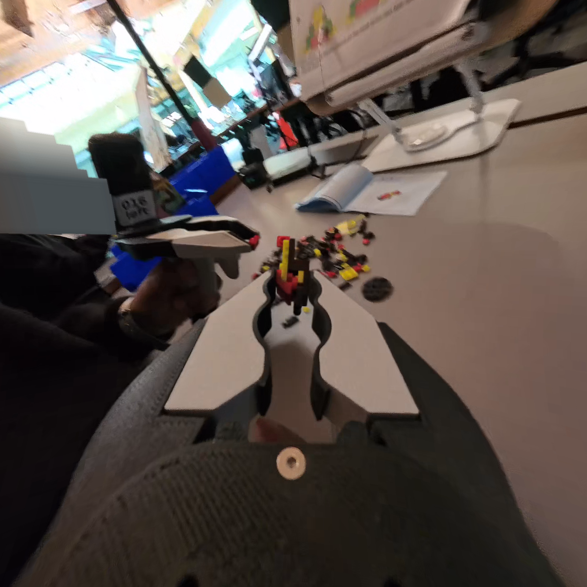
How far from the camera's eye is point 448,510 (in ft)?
0.144

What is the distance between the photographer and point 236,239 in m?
0.184

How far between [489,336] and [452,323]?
2.7 cm

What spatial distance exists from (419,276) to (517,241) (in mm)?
89

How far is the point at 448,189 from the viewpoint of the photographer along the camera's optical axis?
33.2 centimetres

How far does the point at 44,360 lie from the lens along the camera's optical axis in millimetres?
206

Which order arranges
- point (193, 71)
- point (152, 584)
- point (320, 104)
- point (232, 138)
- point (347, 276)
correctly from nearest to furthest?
point (152, 584), point (347, 276), point (320, 104), point (193, 71), point (232, 138)

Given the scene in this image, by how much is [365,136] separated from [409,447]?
760mm

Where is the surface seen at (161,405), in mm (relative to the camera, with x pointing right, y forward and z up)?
(-34, 64, -29)

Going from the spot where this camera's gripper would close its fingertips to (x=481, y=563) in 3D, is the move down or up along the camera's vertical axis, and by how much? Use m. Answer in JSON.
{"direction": "down", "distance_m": 0.057}

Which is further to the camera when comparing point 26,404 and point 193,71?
point 193,71

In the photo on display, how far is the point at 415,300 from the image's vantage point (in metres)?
0.243

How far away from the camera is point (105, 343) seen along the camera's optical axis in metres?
0.276

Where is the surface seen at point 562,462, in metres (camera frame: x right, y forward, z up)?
(0.146, 0.133, -0.092)

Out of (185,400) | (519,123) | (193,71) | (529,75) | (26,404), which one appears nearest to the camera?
(185,400)

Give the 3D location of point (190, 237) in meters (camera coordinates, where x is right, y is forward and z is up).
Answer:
(-0.080, 0.191, 0.043)

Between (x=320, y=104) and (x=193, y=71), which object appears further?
(x=193, y=71)

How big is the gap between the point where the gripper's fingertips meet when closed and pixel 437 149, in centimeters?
41.5

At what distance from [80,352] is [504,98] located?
2.333ft

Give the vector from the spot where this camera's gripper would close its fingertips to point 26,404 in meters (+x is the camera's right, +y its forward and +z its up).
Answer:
(-0.199, 0.031, -0.097)

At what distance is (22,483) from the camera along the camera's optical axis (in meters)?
0.154

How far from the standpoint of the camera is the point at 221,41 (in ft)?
15.845

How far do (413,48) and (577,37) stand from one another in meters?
3.059

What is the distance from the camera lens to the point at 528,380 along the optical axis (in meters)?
0.163

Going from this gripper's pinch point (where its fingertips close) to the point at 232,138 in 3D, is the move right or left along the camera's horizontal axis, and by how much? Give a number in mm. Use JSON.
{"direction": "left", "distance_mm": 704}

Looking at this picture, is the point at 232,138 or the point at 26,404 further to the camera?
the point at 232,138

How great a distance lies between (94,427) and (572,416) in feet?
1.120
